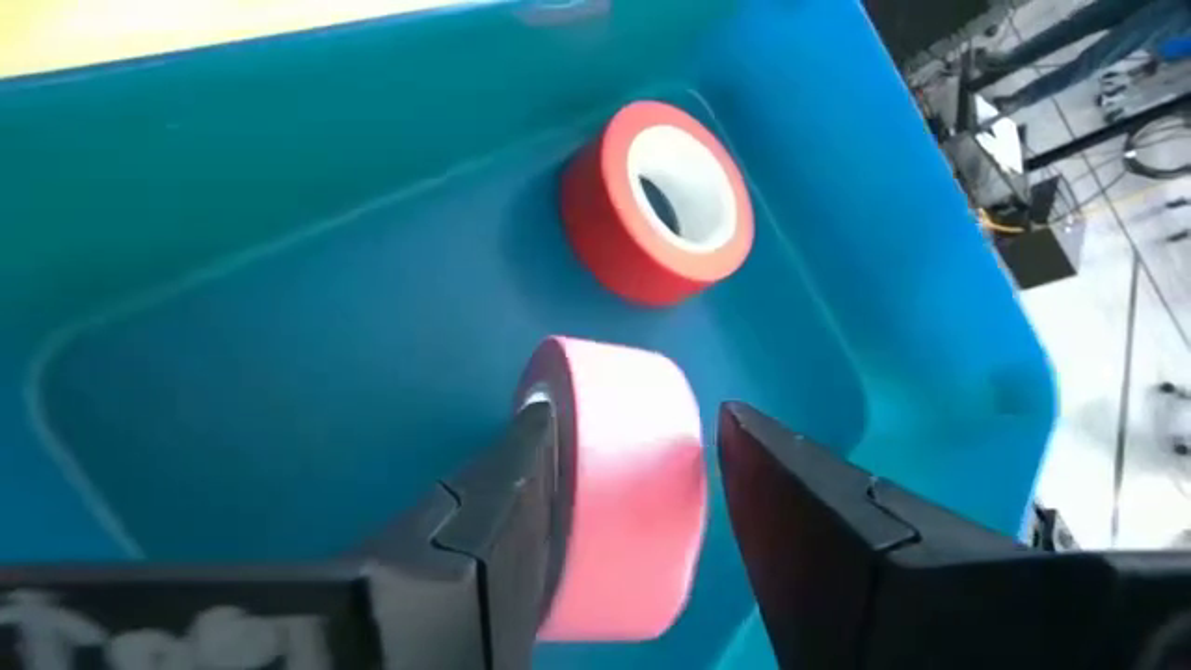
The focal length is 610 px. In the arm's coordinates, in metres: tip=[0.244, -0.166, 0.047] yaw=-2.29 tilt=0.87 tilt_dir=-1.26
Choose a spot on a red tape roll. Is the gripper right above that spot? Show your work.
Red tape roll: at (655, 259)
Spot straight below the gripper: (651, 437)
Offset right in the image ≈ 0.035 m
Offset up in the image ≈ 0.064 m
Image right, in the arm's axes = (cos(yaw), sin(yaw)) = (cos(-2.29), sin(-2.29)) = (-0.659, -0.752)
Image up, in the arm's axes = (-sin(yaw), cos(yaw)) = (0.752, -0.659)
Move = offset right · image right + offset up · image up = 0.035 · (-0.659, -0.752) + 0.064 · (0.752, -0.659) = (0.025, -0.068) m
New position = tip + move = (0.244, -0.166) + (0.025, -0.068) = (0.269, -0.234) m
Distance to move = √(0.025² + (-0.068)²) = 0.072 m
Lined up (within 0.02 m)? 0.072 ≥ 0.02, so no
